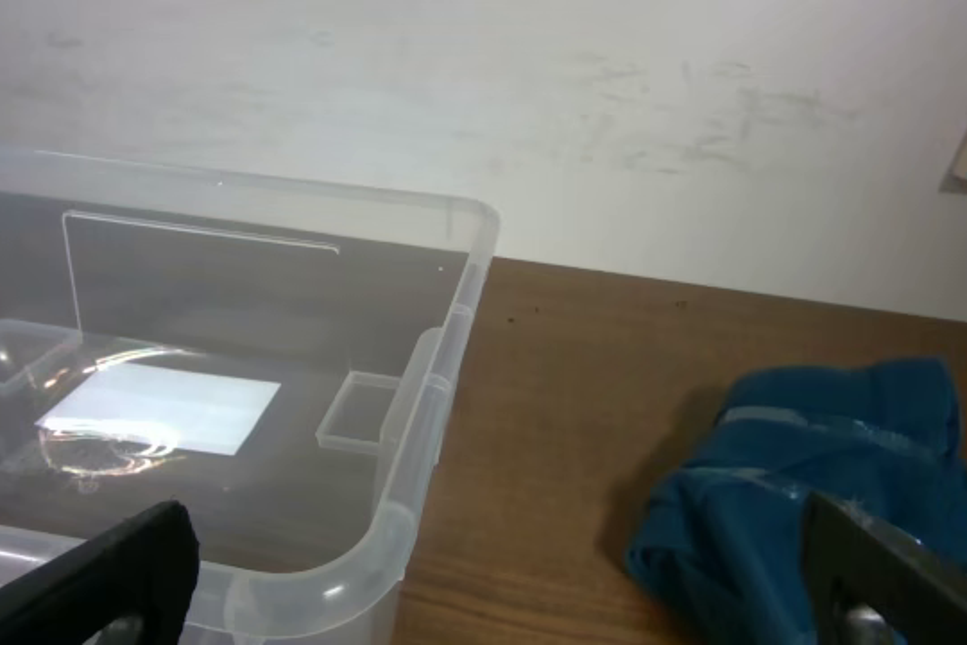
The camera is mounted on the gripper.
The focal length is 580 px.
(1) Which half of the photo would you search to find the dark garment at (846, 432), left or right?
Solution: right
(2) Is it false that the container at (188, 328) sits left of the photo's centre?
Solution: no
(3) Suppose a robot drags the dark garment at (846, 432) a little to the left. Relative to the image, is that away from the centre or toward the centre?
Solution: toward the centre
